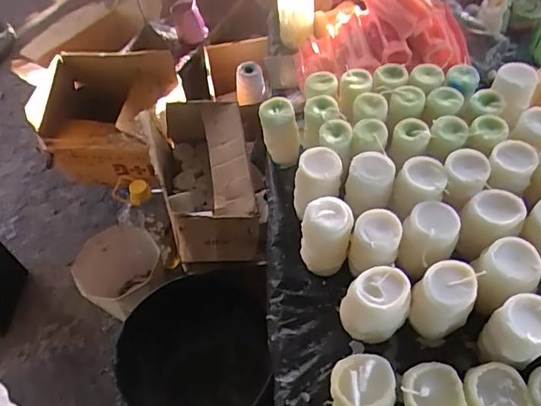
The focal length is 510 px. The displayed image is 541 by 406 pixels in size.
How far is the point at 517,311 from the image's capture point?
1.840 ft

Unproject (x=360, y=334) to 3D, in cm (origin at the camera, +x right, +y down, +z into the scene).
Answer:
(11.0, 16.2, 62.3)

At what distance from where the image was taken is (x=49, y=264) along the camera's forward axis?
1496mm

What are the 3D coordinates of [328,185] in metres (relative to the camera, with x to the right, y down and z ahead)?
(0.078, -0.023, 0.686)

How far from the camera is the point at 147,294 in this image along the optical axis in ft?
3.674

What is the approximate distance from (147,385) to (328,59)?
868 millimetres

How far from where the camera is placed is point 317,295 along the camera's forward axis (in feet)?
2.294

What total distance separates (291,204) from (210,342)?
1.865 ft

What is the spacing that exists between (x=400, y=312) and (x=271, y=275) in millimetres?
201

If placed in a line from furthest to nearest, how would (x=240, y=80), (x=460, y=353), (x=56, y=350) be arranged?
(x=240, y=80) → (x=56, y=350) → (x=460, y=353)

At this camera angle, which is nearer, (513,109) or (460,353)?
(460,353)

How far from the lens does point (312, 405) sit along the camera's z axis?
0.609 metres

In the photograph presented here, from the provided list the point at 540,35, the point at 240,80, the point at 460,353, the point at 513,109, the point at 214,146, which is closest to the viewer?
the point at 460,353

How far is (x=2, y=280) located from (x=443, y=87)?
1.186 metres

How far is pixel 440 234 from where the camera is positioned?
626 millimetres

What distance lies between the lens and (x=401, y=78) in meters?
0.810

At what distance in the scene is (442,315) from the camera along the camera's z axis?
1.920ft

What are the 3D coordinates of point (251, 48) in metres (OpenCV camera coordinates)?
(-0.063, -0.526, 1.731)

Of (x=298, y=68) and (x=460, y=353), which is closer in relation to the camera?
(x=460, y=353)

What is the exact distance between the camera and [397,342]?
659 millimetres

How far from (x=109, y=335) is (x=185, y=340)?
0.271 meters

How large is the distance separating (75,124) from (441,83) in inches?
42.75

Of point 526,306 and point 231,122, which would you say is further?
point 231,122
